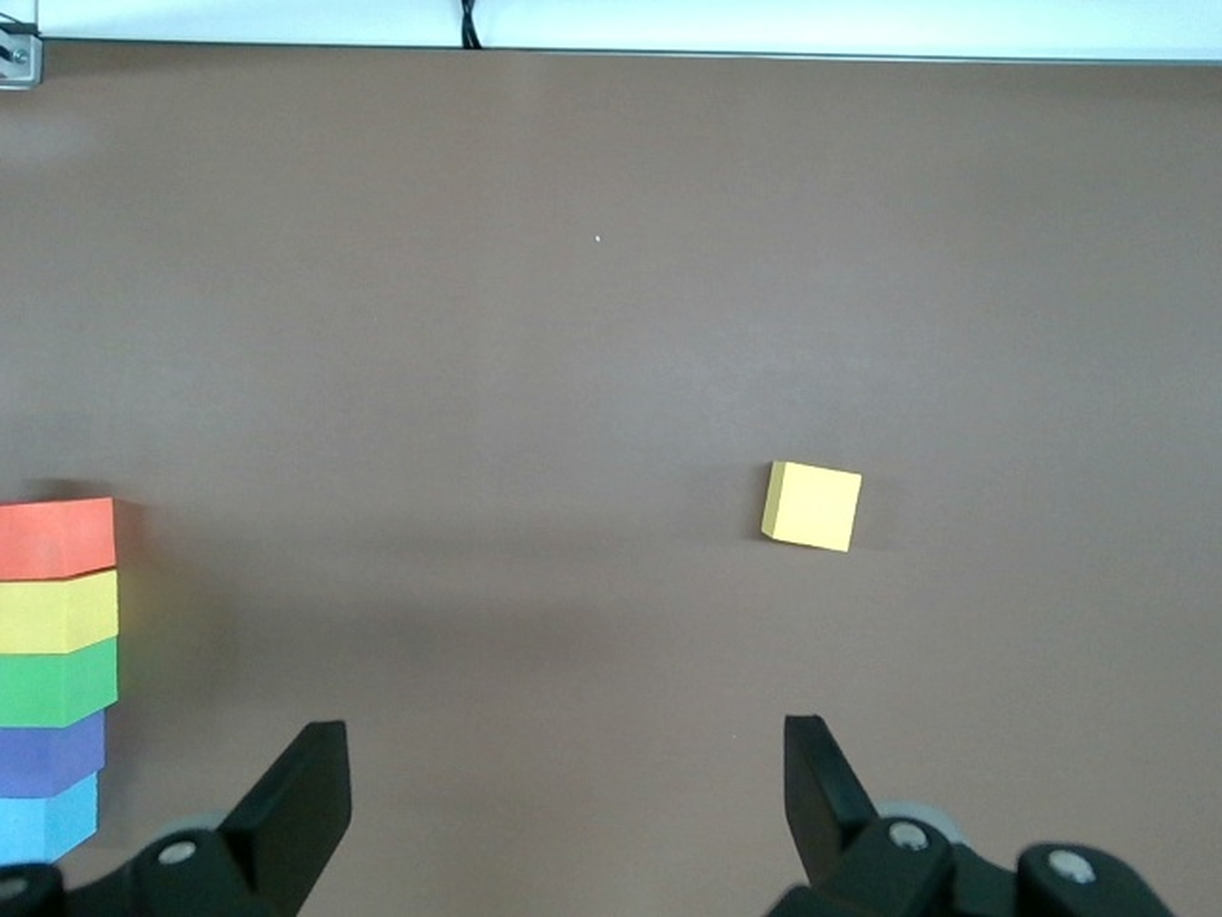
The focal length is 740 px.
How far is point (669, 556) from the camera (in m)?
0.65
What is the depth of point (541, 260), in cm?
64.5
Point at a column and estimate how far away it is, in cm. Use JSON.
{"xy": [58, 612], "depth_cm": 60.0}
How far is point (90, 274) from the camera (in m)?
0.66
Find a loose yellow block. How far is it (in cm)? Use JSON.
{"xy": [814, 505], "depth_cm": 58.2}
